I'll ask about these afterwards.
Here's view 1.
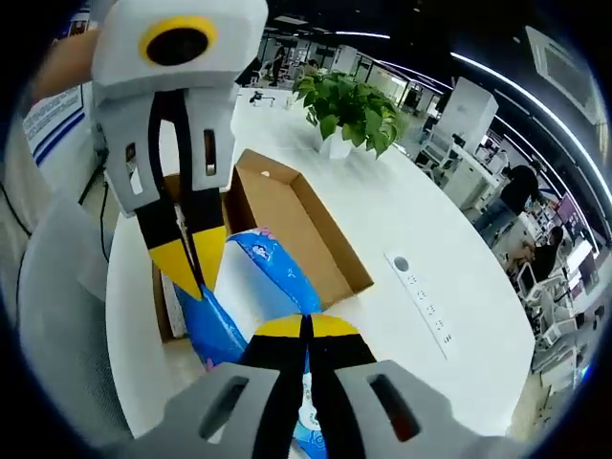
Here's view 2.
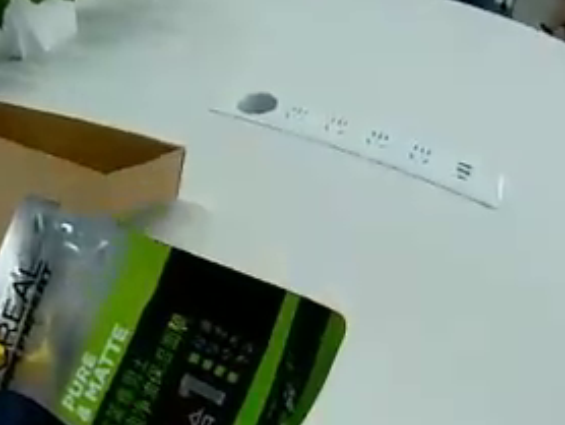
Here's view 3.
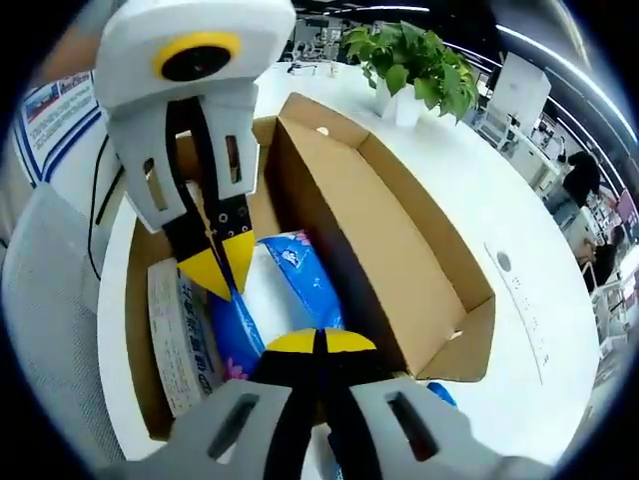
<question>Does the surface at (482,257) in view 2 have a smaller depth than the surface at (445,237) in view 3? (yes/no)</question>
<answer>no</answer>
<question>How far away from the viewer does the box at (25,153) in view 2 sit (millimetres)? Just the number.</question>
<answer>359</answer>
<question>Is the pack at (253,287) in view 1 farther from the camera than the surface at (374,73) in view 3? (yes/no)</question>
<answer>no</answer>
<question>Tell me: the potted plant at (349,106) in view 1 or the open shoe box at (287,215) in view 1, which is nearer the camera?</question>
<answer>open shoe box</answer>
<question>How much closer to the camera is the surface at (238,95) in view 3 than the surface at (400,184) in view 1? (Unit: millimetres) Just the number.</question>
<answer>602</answer>
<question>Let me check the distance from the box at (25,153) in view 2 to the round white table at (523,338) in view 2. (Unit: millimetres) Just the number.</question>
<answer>447</answer>
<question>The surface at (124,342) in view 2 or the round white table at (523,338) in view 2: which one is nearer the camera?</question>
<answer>surface at (124,342) in view 2</answer>
